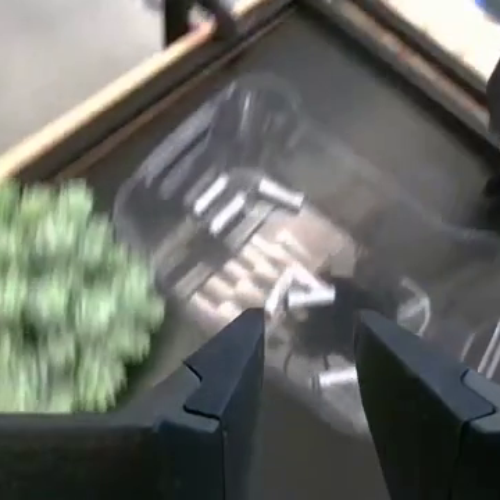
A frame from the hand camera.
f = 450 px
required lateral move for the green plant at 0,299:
left
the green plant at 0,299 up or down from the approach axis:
down
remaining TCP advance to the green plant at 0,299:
93 mm
